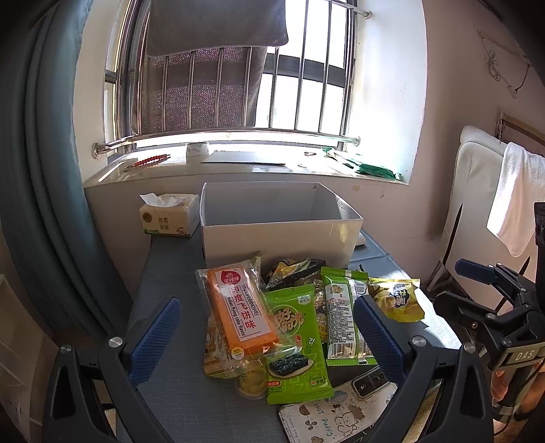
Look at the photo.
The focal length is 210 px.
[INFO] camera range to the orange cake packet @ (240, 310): 9.1 inches
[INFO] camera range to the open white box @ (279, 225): 12.8 inches
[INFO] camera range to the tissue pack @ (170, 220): 17.6 inches
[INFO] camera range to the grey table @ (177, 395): 7.3 inches
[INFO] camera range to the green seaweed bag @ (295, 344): 8.2 inches
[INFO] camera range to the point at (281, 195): 20.4 inches
